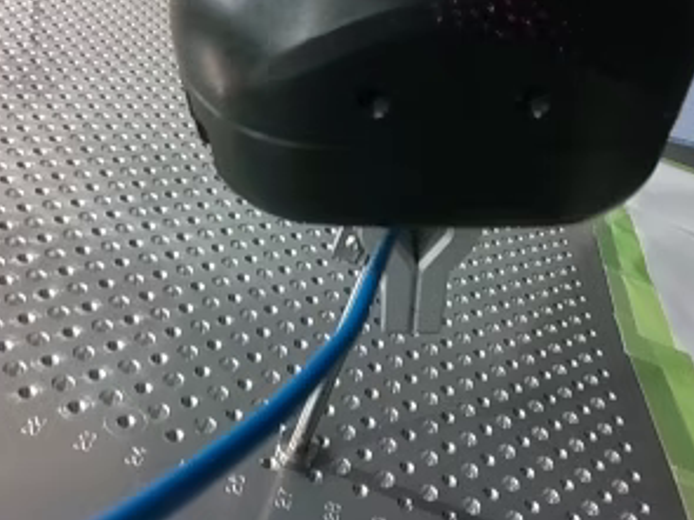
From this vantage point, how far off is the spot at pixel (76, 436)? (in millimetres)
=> 277
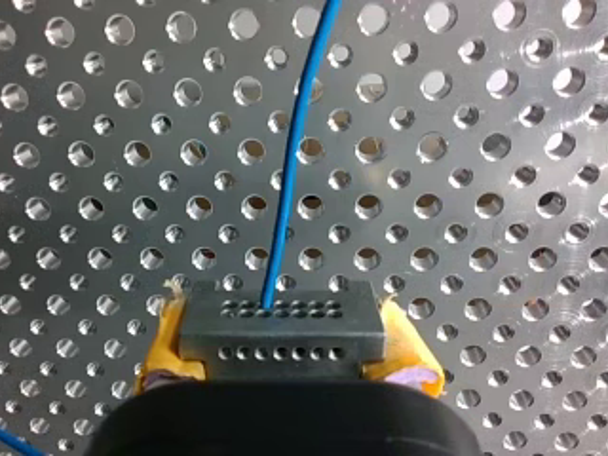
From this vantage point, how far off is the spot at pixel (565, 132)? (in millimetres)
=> 190
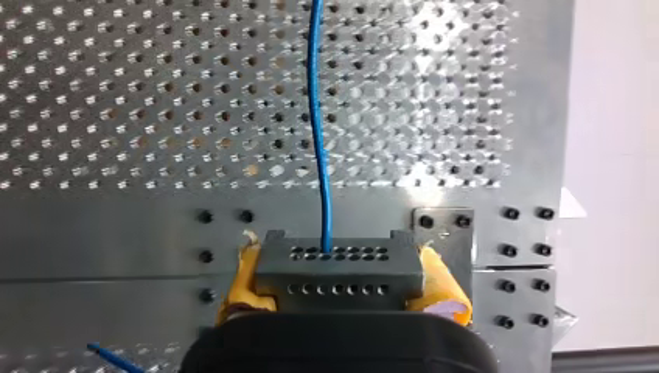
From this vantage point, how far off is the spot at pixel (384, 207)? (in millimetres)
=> 367
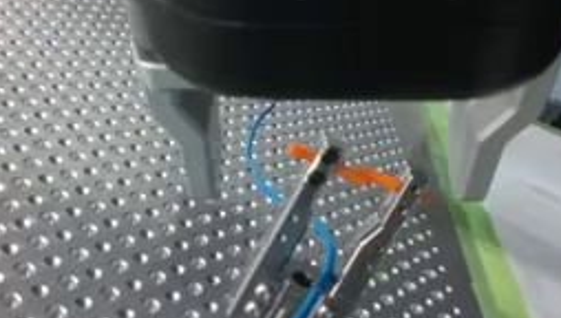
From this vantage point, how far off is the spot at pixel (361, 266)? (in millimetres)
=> 182
